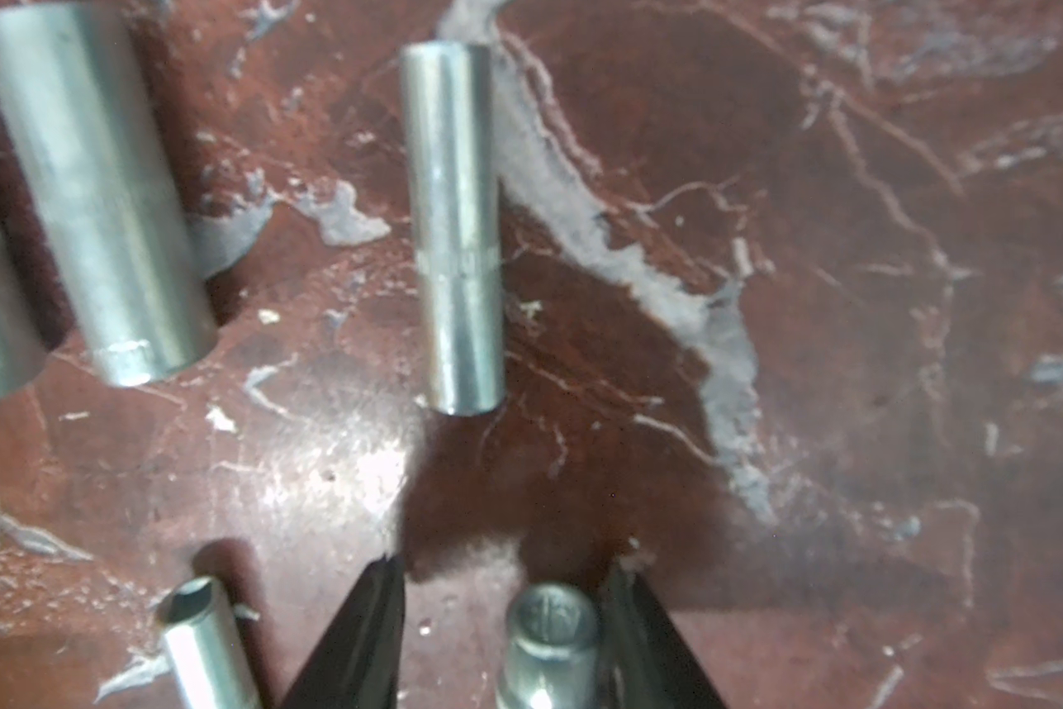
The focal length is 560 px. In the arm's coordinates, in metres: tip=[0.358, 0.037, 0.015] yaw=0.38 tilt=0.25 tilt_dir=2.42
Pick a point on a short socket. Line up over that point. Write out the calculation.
Short socket: pixel (551, 640)
Spot straight below the gripper: (502, 567)
Error right in the image ≈ 0.009 m
Error up in the image ≈ -0.006 m
Image right, in the arm's axes = (cos(yaw), sin(yaw)) = (cos(0.38), sin(0.38)) = (0.929, 0.371)
Image up, in the arm's axes = (-sin(yaw), cos(yaw)) = (-0.371, 0.929)
Move = error right × image right + error up × image up = 0.009 × (0.929, 0.371) + (-0.006) × (-0.371, 0.929) = (0.011, -0.002) m
New position = tip + move = (0.358, 0.037) + (0.011, -0.002) = (0.369, 0.035) m
Distance to move = √(0.011² + (-0.002)²) = 0.011 m
Already lined up (within 0.02 m)? 0.011 < 0.02, so yes
